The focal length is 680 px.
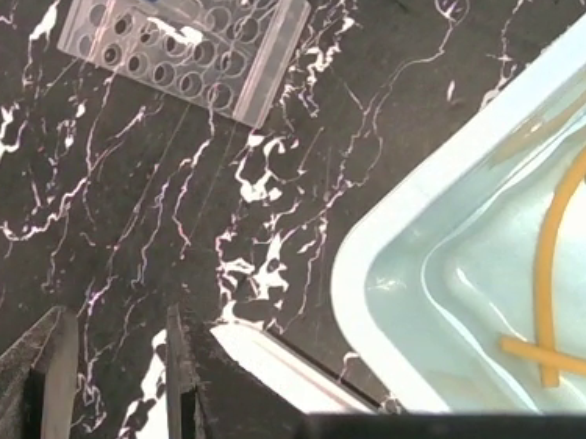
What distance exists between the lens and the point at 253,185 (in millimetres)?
403

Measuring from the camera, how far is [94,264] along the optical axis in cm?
43.2

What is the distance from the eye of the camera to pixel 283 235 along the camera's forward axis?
398mm

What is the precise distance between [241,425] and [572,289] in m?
0.31

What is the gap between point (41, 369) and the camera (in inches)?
3.83

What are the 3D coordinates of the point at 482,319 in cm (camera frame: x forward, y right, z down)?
(36.2, 9.1, 5.0)

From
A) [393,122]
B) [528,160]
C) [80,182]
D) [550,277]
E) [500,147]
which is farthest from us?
[80,182]

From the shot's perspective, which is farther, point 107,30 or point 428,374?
point 107,30

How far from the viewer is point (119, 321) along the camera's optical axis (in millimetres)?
426

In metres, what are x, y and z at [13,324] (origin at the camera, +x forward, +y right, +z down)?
(0.449, -0.197, 0.074)

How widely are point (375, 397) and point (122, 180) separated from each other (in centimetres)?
20.1

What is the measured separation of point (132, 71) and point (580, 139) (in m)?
0.25

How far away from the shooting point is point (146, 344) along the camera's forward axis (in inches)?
16.56

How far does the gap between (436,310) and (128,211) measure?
19.9cm

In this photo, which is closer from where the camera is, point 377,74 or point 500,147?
point 500,147

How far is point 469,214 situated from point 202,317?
0.538 ft

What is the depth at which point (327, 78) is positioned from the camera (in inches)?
15.47

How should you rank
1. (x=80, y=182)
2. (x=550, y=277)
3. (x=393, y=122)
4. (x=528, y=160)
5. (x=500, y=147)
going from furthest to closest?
(x=80, y=182), (x=393, y=122), (x=550, y=277), (x=528, y=160), (x=500, y=147)

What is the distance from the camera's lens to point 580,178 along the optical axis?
35.6cm

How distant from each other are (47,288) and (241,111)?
18.7 cm

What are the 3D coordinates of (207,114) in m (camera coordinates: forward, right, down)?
(0.413, -0.054, -0.064)

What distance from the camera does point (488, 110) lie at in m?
0.23

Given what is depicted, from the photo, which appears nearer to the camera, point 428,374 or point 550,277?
point 428,374
